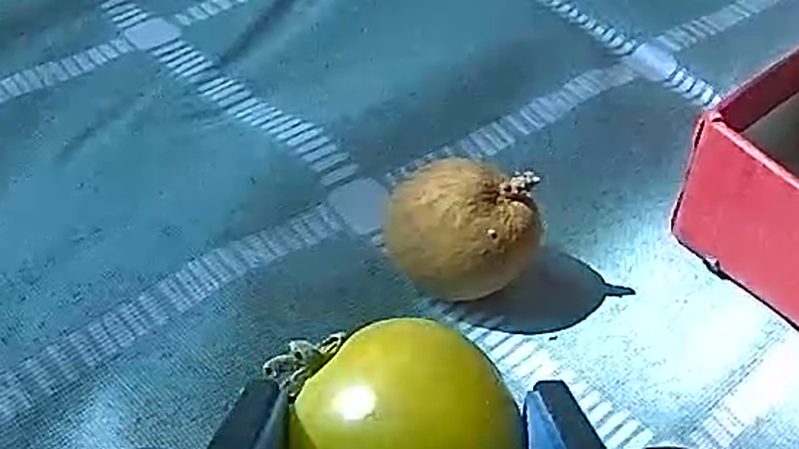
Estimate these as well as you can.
If a gradient fades the image to black at its top edge, which of the small brown fruit @ 458,224 or the yellow-green tomato @ 410,448 would be dimmed more? the small brown fruit
Measuring in pixels up from the bottom edge of the photo, is the yellow-green tomato @ 410,448 at a lesser height than the small brown fruit @ 458,224? yes
Suppose a cable pulls the yellow-green tomato @ 410,448 and the small brown fruit @ 458,224 toward the lens at the same speed. Does the small brown fruit @ 458,224 arrive first? no
In a depth image where larger numbers mean farther from the camera, which would have the larger value, the yellow-green tomato @ 410,448 or the small brown fruit @ 458,224? the small brown fruit
